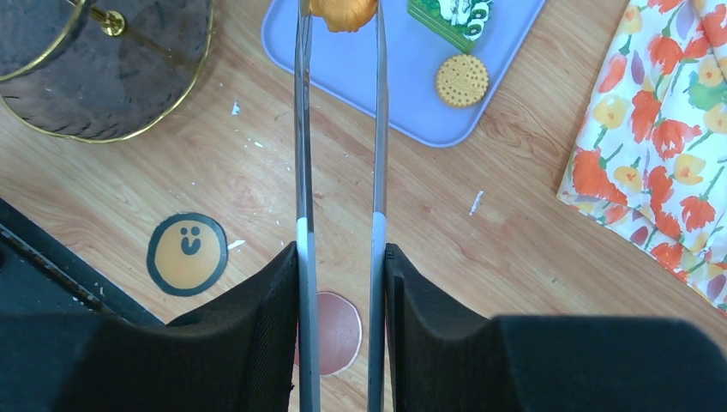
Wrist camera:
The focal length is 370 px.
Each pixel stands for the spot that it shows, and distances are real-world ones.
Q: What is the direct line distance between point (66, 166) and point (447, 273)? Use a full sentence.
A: The estimated distance from point (447, 273) to point (66, 166) is 16.0 in.
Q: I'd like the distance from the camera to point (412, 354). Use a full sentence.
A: The distance from the camera to point (412, 354) is 2.8 in.
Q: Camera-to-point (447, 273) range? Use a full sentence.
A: Along the camera's viewing axis, point (447, 273) is 14.2 in out.
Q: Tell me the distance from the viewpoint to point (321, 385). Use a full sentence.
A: Point (321, 385) has a depth from the camera of 14.8 in.
